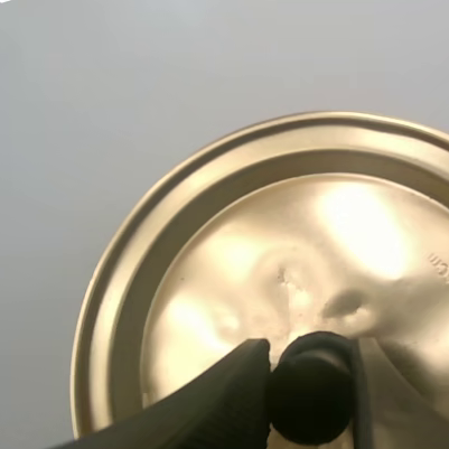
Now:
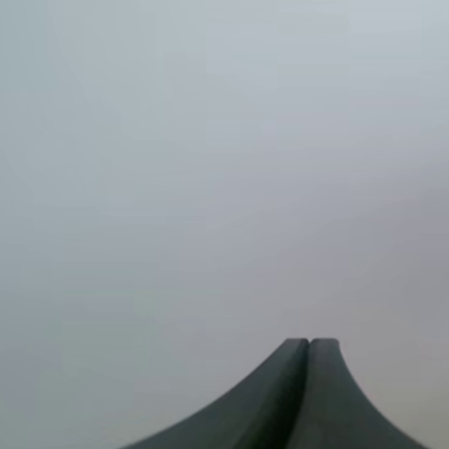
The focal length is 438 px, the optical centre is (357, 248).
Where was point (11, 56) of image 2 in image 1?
[12, 278]
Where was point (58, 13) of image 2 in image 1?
[49, 231]
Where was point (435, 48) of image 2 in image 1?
hidden
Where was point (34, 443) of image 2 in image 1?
out of view
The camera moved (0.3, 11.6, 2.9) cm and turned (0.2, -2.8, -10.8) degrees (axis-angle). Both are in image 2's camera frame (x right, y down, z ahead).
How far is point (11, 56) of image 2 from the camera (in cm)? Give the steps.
Match in image 1: (12, 278)
Lens distortion: too large to triangulate
Depth by eye ≈ 31.4 cm
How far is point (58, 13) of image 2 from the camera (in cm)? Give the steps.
Match in image 1: (49, 231)
Lens distortion: small
Corrected for the turn = (49, 231) rotated by (-0.2, 2.8, 10.8) degrees = (88, 179)
Shift in y = 179 - 13 = 166 px
Pixels from centre = 179 - 248 = -69 px
Depth = (focal length · move down - pixels from centre · move ahead) / shift = (438 · 11.6 - (-69) · 2.9) / 166 = (5080.8 - (-200.1)) / 166 = 5280.9 / 166 = 31.8 cm
